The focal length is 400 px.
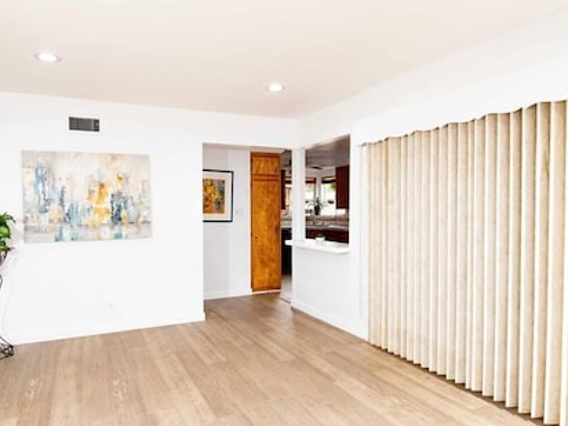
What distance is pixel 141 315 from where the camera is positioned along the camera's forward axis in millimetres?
4270

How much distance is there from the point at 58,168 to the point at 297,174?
2773mm

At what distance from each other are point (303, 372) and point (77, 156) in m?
3.01

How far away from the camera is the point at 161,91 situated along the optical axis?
3741 millimetres

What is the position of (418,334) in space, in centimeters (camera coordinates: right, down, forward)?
(110, 101, 337)

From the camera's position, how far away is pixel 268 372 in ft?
10.3

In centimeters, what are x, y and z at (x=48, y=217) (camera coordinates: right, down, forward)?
(-234, 4, 379)

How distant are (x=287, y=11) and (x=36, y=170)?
293cm

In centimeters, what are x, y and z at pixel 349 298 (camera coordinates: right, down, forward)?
(68, 91, 425)

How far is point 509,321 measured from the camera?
269 centimetres

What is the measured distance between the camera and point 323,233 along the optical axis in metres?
8.55

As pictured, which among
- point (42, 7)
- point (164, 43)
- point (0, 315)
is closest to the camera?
point (42, 7)

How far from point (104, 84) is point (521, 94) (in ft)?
10.6

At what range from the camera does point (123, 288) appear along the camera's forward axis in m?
4.18

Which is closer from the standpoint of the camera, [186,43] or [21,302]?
[186,43]

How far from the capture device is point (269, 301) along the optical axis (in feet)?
18.4

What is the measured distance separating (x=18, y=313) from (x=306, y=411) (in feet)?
9.80

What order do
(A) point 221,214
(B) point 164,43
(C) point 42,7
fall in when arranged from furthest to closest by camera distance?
(A) point 221,214 → (B) point 164,43 → (C) point 42,7

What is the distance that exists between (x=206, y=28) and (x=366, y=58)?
127cm

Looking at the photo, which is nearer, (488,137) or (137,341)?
(488,137)

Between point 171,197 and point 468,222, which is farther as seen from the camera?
point 171,197

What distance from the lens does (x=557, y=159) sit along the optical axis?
239 centimetres

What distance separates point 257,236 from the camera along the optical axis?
6191 millimetres
